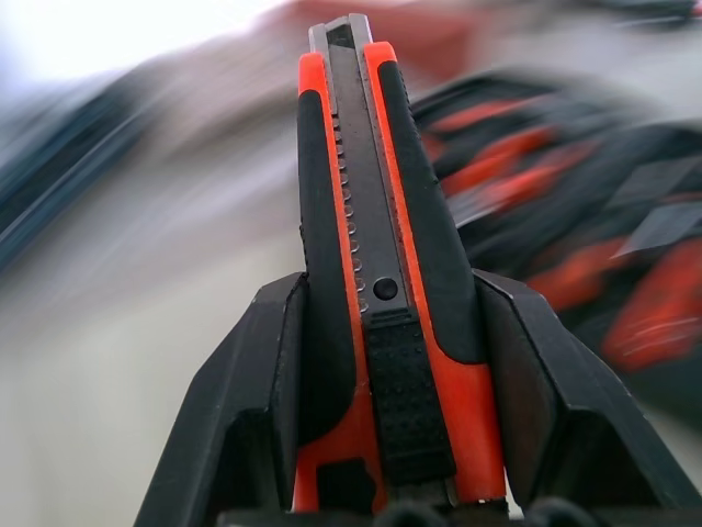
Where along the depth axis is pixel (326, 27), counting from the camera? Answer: 6 inches.
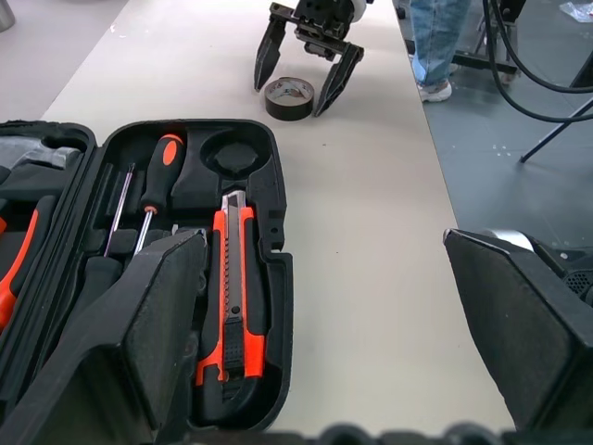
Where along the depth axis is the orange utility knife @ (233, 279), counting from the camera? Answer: 9 inches.
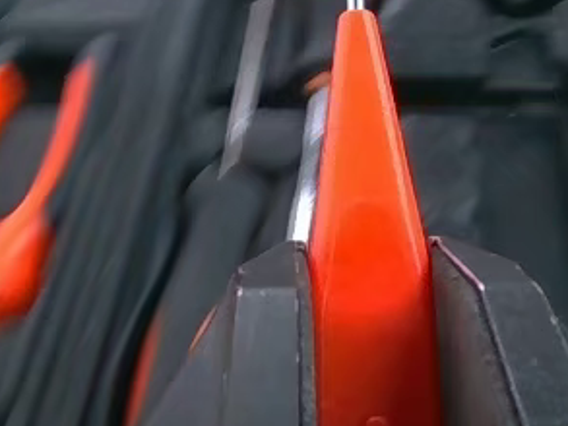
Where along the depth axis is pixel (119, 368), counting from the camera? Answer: 7 inches.
